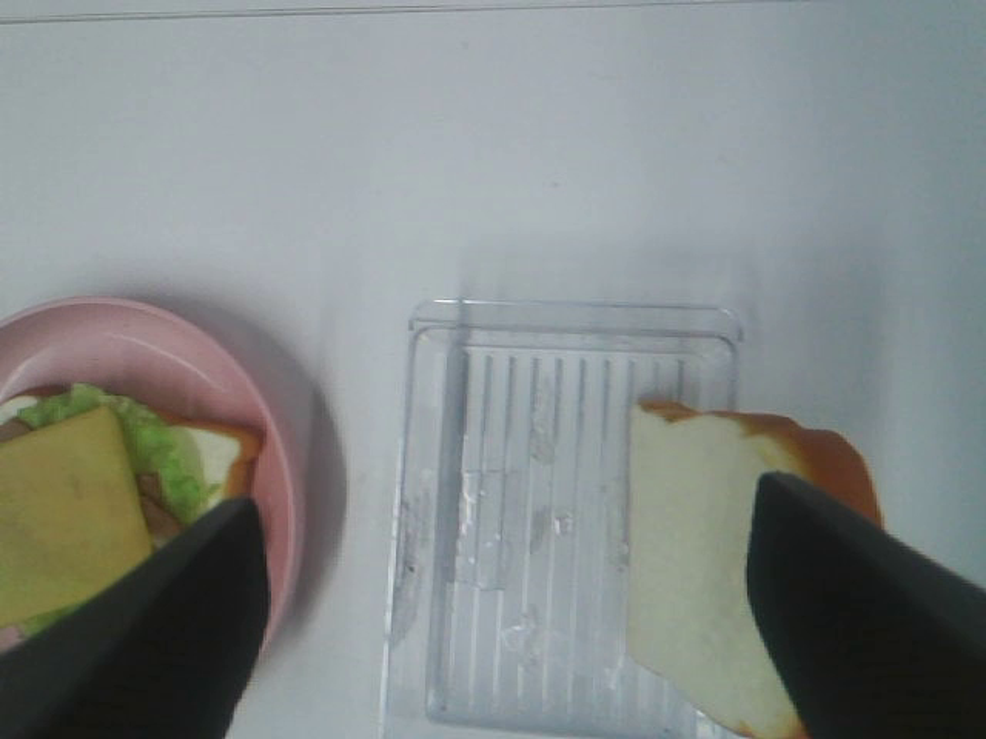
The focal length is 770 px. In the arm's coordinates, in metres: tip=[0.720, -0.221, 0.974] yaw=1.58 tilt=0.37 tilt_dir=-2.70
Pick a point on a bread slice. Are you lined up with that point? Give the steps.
Bread slice: at (697, 462)
Going straight down, the gripper lands at: (562, 395)
Offset right in the picture ≈ 0.052 m
Offset up in the picture ≈ -0.015 m
Picture right, in the arm's axes = (cos(yaw), sin(yaw)) = (cos(1.58), sin(1.58)) = (-0.009, 1.000)
Picture up, in the arm's axes = (-sin(yaw), cos(yaw)) = (-1.000, -0.009)
Move = offset right × picture right + offset up × picture up = 0.052 × (-0.009, 1.000) + (-0.015) × (-1.000, -0.009) = (0.015, 0.052) m
Target = tip + move = (0.720, -0.221) + (0.015, 0.052) = (0.735, -0.169) m
Distance to move = √(0.015² + 0.052²) = 0.054 m
Lined up (within 0.02 m)? 0.054 ≥ 0.02, so no
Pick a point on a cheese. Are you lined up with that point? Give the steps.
Cheese: at (73, 531)
Going straight down, the gripper lands at: (562, 395)
Offset right in the picture ≈ -0.213 m
Offset up in the picture ≈ -0.061 m
Picture right, in the arm's axes = (cos(yaw), sin(yaw)) = (cos(1.58), sin(1.58)) = (-0.009, 1.000)
Picture up, in the arm's axes = (-sin(yaw), cos(yaw)) = (-1.000, -0.009)
Move = offset right × picture right + offset up × picture up = -0.213 × (-0.009, 1.000) + (-0.061) × (-1.000, -0.009) = (0.063, -0.212) m
Target = tip + move = (0.720, -0.221) + (0.063, -0.212) = (0.783, -0.433) m
Distance to move = √(0.063² + (-0.212)²) = 0.221 m
Lined up (within 0.02 m)? 0.221 ≥ 0.02, so no
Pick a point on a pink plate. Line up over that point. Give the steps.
Pink plate: at (128, 347)
Going straight down, the gripper lands at: (562, 395)
Offset right in the picture ≈ -0.207 m
Offset up in the picture ≈ 0.020 m
Picture right, in the arm's axes = (cos(yaw), sin(yaw)) = (cos(1.58), sin(1.58)) = (-0.009, 1.000)
Picture up, in the arm's axes = (-sin(yaw), cos(yaw)) = (-1.000, -0.009)
Move = offset right × picture right + offset up × picture up = -0.207 × (-0.009, 1.000) + 0.020 × (-1.000, -0.009) = (-0.018, -0.207) m
Target = tip + move = (0.720, -0.221) + (-0.018, -0.207) = (0.702, -0.428) m
Distance to move = √((-0.018)² + (-0.207)²) = 0.208 m
Lined up before the move (within 0.02 m)? 0.208 ≥ 0.02, so no
